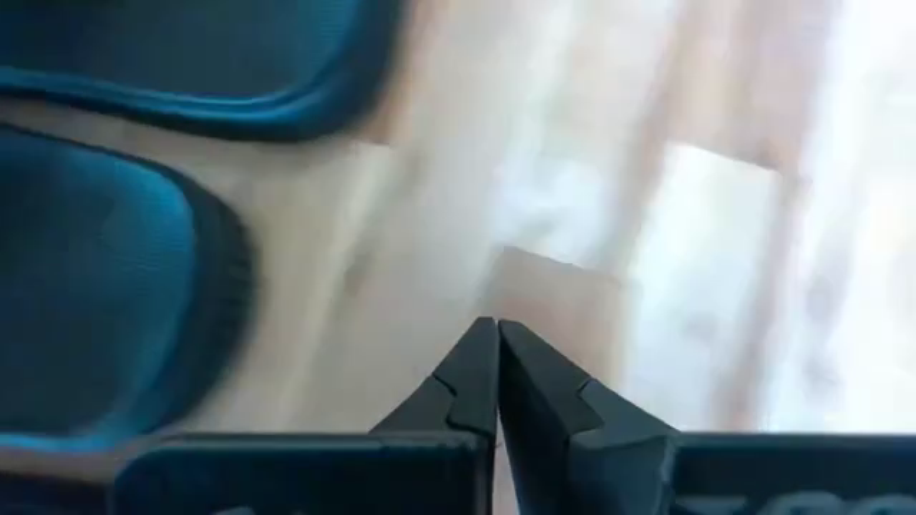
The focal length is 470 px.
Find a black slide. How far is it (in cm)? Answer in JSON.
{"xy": [125, 252], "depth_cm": 12.4}
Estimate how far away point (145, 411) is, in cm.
12.1
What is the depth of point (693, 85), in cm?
14.2
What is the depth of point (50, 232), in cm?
12.6
